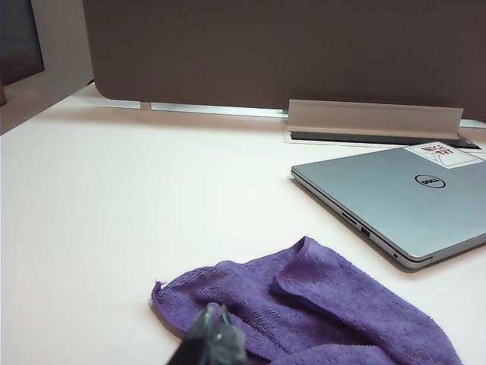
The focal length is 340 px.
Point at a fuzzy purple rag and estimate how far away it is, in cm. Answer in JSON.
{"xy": [304, 307], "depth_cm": 29.4}
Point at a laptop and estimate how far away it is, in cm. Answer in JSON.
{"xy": [414, 198], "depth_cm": 44.7}
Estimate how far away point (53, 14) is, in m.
1.045
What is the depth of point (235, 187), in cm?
48.8
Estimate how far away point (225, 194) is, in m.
0.469
